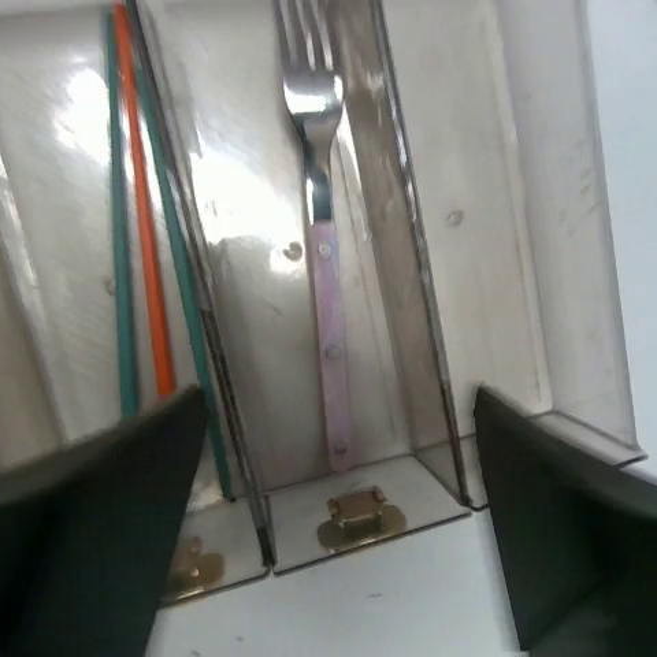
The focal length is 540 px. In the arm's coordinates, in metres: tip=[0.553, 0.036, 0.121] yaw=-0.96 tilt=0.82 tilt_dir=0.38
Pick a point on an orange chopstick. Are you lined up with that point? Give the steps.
Orange chopstick: at (164, 375)
Spot straight below the gripper: (297, 350)
Offset right in the image: about -0.058 m
Offset up in the image: about -0.009 m
Image right, in the arm's axes = (cos(yaw), sin(yaw)) = (cos(-0.96), sin(-0.96)) = (0.574, -0.819)
Image up, in the arm's axes = (-sin(yaw), cos(yaw)) = (0.819, 0.574)
Move = offset right * image right + offset up * image up = -0.058 * (0.574, -0.819) + (-0.009) * (0.819, 0.574) = (-0.041, 0.042) m
Target = tip + move = (0.553, 0.036) + (-0.041, 0.042) = (0.512, 0.078) m
Distance to move = sqrt((-0.041)^2 + 0.042^2) = 0.059 m
Lined up (within 0.02 m)? 0.059 >= 0.02, so no
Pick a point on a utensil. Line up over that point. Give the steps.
Utensil: at (311, 74)
Spot straight below the gripper: (297, 350)
Offset right in the image: about 0.006 m
Offset up in the image: about 0.122 m
Image right, in the arm's axes = (cos(yaw), sin(yaw)) = (cos(-0.96), sin(-0.96)) = (0.574, -0.819)
Image up, in the arm's axes = (-sin(yaw), cos(yaw)) = (0.819, 0.574)
Move = offset right * image right + offset up * image up = 0.006 * (0.574, -0.819) + 0.122 * (0.819, 0.574) = (0.103, 0.065) m
Target = tip + move = (0.553, 0.036) + (0.103, 0.065) = (0.656, 0.101) m
Distance to move = sqrt(0.103^2 + 0.065^2) = 0.122 m
Lined up already (within 0.02 m)? 0.122 >= 0.02, so no
